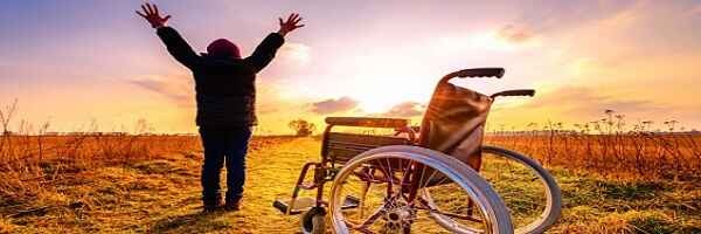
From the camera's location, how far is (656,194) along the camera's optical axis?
14.2 feet

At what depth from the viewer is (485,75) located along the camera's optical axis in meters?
2.27

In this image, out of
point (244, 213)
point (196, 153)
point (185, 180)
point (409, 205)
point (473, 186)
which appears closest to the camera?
point (473, 186)

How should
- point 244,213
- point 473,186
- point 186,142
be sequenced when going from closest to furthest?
point 473,186 → point 244,213 → point 186,142

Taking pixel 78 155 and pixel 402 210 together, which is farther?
pixel 78 155

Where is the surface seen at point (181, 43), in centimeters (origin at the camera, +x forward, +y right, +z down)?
(405, -155, -67)

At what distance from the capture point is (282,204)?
3492 mm

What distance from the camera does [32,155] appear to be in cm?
587

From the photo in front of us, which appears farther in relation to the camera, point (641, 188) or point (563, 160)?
point (563, 160)

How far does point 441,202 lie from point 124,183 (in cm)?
384

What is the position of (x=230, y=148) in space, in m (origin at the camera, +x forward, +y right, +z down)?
(4.28, -1.16, 0.30)

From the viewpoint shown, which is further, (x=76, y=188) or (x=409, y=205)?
(x=76, y=188)

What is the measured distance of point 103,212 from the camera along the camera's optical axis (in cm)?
418

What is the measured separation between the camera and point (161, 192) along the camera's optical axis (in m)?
5.21

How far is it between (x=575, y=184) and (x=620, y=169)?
3.71 feet

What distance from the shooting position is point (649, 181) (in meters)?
4.84

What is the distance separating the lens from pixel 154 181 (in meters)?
5.80

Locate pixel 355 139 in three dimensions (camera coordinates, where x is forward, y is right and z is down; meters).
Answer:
(2.95, 0.04, 0.15)

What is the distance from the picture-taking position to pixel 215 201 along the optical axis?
429 centimetres

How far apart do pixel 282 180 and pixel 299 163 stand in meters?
3.28

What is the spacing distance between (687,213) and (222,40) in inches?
170

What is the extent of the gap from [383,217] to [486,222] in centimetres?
88

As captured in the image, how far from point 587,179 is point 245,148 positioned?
4083mm
